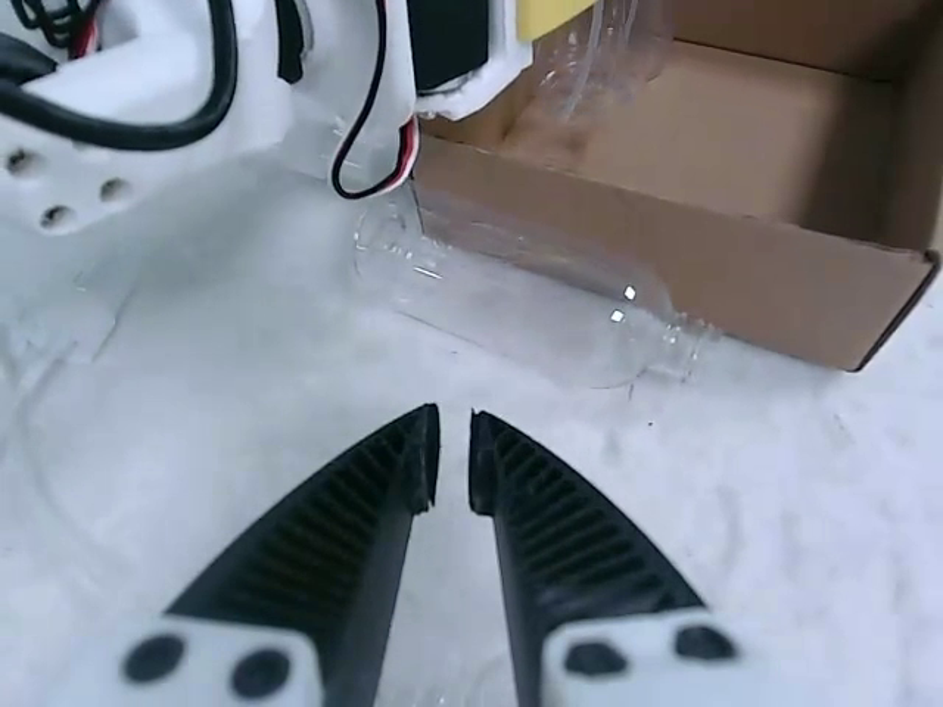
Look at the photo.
Q1. A card covers exactly one half of the image, right or left. Which half must it be if the part of the cardboard box at 771,173 is hidden?
A1. right

Q2. If the goal is to get the cardboard box at 771,173 nearer the photo's vertical midline, should I tap its left or right side?
A2. right

